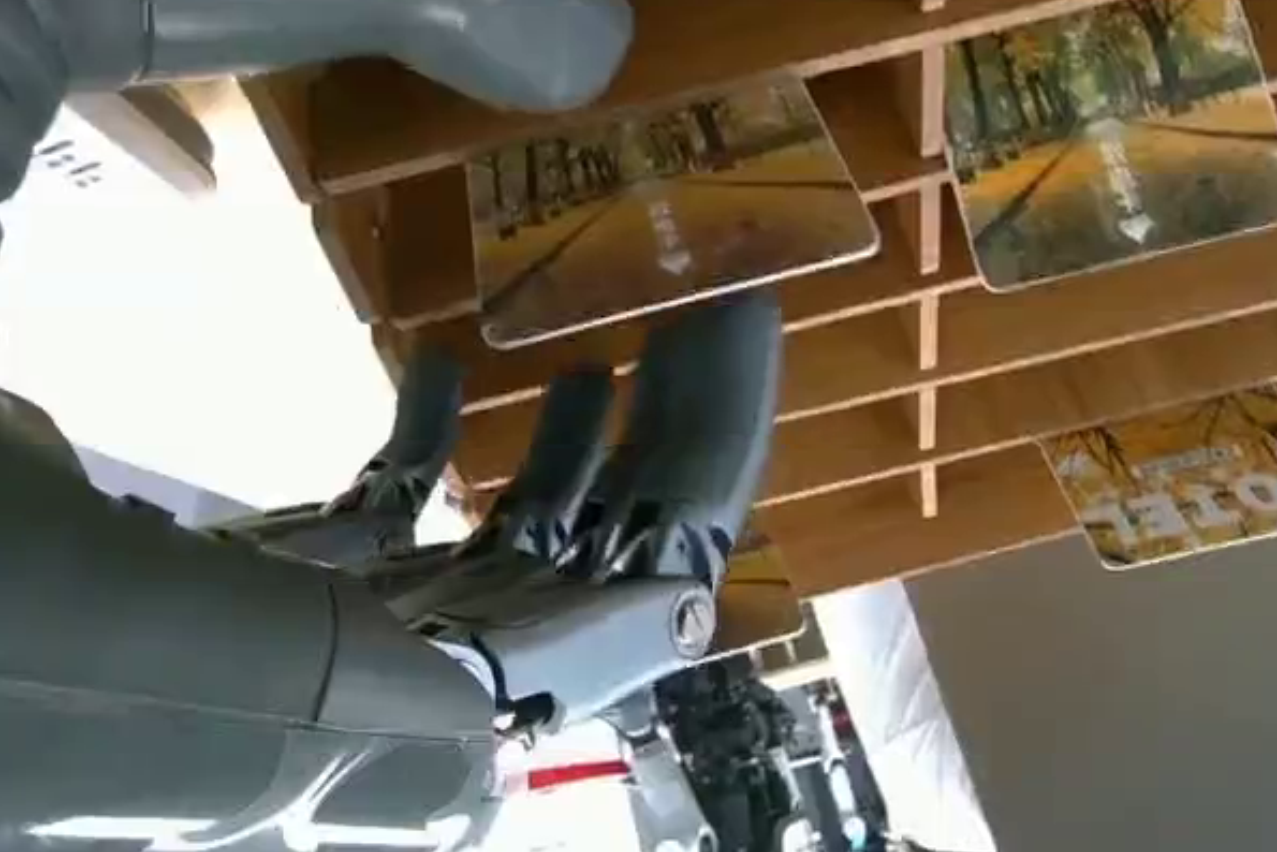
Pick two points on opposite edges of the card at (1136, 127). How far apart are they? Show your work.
Actual size ≈ 5.2 cm
Edge pixels: (955, 173), (1269, 95)
Size in pixels = √((1269 - 955)² + (173 - 95)²) = 324 px
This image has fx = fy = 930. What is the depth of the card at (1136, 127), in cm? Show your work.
Depth = focal length × actual size / size in pixels = 930 × 5.2 / 324 = 14.9 cm
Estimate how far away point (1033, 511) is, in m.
0.227
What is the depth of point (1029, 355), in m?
0.192
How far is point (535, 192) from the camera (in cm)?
13.9
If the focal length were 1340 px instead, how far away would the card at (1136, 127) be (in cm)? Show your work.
Depth = focal length × actual size / size in pixels = 1340 × 5.2 / 324 = 21.5 cm
